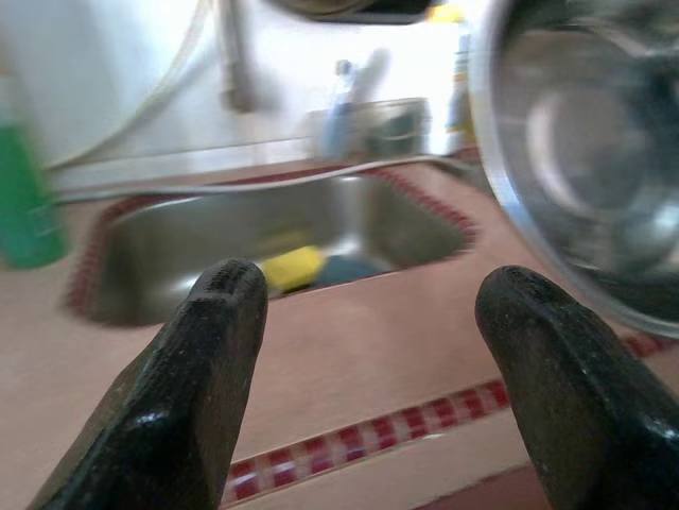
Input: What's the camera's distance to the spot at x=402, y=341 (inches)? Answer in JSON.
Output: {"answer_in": 11.9}
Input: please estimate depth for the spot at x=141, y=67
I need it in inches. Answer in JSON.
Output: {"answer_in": 23.2}
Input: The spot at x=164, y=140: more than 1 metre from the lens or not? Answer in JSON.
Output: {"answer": false}
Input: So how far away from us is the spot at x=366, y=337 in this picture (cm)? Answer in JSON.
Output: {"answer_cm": 30.8}
